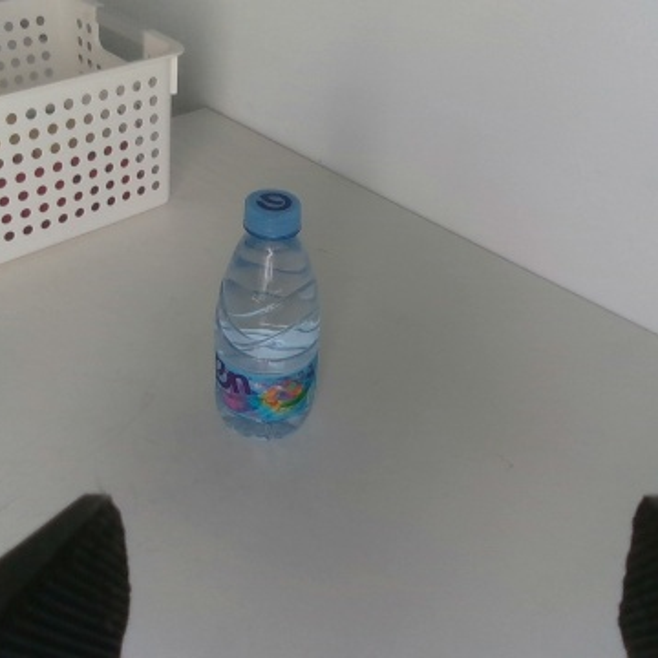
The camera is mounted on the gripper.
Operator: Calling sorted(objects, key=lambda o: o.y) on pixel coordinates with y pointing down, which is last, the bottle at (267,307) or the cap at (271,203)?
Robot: the bottle
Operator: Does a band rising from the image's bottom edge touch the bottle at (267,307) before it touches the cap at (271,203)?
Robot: yes
